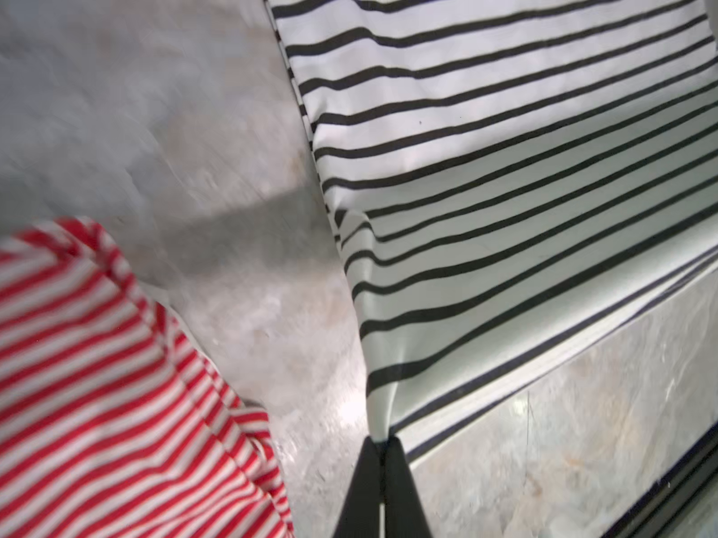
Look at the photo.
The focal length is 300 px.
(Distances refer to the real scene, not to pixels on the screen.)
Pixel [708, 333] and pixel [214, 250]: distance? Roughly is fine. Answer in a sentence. The 3D distance between pixel [708, 333] and pixel [214, 250] comes to 48 centimetres.
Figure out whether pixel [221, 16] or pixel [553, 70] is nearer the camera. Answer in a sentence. Checking pixel [553, 70] against pixel [221, 16], the one with less depth is pixel [221, 16].
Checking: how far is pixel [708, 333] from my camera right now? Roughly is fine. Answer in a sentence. In this image, the depth of pixel [708, 333] is roughly 30 centimetres.
